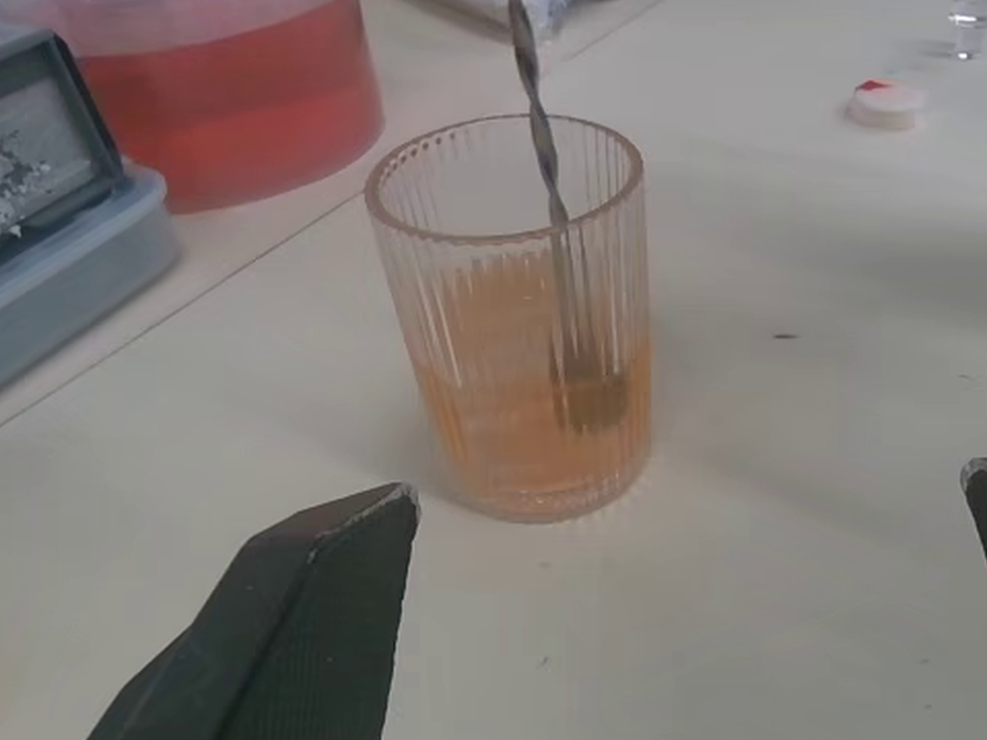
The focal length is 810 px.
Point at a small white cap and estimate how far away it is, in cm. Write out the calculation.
Location: (880, 104)
Opposite edges: (853, 100), (924, 109)
Size in the image = √((924 - 853)² + (109 - 100)²) = 72 px
Actual size ≈ 3.6 cm
Distance = focal length × actual size / size in the image = 810 × 3.6 / 72 = 40.5 cm
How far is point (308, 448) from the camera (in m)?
0.26
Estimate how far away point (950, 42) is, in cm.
47.9
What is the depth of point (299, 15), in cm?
36.8
